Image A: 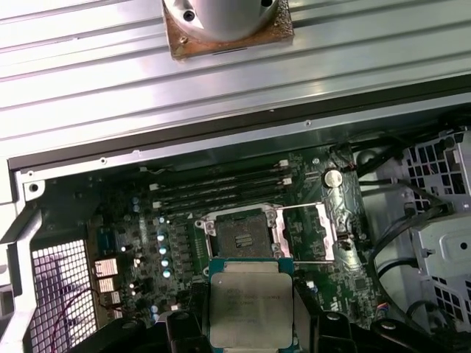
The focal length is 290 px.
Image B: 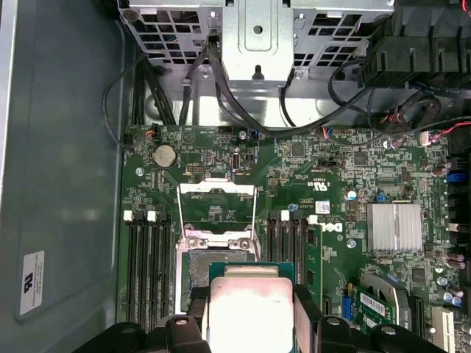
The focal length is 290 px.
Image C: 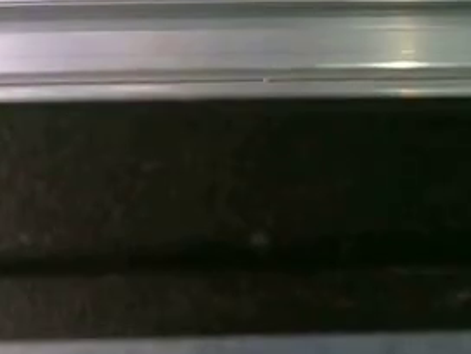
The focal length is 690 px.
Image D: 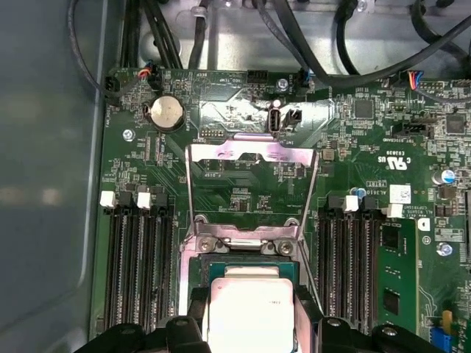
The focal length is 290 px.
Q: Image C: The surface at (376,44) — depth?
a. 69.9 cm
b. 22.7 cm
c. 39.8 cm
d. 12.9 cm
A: b
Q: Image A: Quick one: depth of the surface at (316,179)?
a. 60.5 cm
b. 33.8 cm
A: b
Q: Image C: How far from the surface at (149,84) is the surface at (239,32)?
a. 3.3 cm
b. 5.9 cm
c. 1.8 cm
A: a
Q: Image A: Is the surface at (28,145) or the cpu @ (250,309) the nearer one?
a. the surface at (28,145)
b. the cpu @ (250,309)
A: b
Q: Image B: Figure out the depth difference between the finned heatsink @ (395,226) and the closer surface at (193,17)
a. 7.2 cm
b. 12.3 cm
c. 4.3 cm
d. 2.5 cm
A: c
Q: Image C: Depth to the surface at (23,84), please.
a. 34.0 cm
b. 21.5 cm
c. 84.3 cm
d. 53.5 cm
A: b
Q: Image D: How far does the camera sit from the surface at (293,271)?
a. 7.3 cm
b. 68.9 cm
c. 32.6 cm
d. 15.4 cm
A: d
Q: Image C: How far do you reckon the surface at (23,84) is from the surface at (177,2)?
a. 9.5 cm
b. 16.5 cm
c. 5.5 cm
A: c
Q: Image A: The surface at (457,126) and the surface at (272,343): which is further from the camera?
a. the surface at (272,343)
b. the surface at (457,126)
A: b
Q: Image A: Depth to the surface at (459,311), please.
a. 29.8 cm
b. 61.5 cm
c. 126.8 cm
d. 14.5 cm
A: a
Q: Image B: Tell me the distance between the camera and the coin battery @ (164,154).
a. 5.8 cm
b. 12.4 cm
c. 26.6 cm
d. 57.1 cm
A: c
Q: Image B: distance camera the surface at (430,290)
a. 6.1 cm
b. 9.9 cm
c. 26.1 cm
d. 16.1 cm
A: c
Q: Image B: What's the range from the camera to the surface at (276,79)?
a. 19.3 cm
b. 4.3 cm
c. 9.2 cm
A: a
